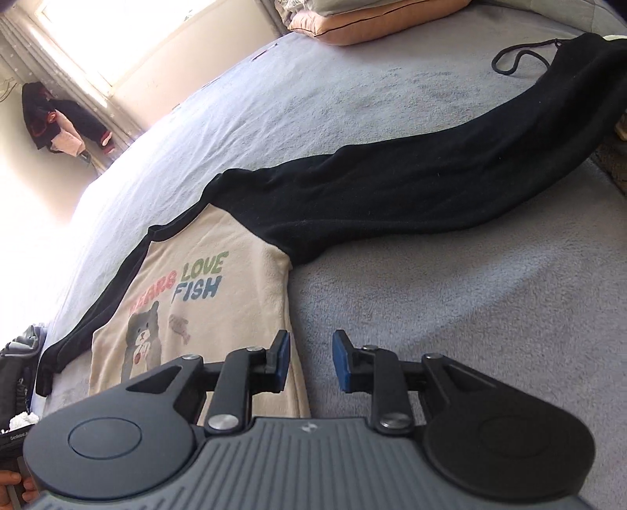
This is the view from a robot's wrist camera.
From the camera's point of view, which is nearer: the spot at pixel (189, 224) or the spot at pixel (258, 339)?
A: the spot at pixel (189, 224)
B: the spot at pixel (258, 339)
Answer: B: the spot at pixel (258, 339)
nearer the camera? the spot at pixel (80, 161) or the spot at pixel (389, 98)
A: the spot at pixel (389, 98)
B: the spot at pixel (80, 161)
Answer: A: the spot at pixel (389, 98)
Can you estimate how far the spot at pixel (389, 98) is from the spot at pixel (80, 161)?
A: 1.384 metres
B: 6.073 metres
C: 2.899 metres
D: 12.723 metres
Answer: C: 2.899 metres
